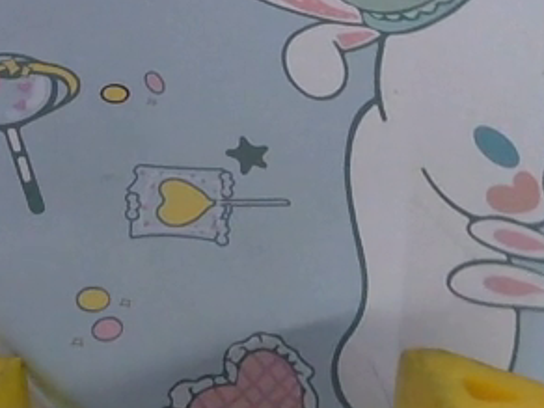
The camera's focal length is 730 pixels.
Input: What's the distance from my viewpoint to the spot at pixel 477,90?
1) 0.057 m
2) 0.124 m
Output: 2
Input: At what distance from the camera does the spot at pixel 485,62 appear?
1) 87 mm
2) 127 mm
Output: 2
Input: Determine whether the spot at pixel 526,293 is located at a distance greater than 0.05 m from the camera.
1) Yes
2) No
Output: 1
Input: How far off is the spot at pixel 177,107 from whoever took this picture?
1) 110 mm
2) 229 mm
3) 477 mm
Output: 1
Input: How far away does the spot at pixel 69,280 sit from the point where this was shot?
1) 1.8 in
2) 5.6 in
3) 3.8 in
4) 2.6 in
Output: 3
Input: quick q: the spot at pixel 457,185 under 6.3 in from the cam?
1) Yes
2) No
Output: 1
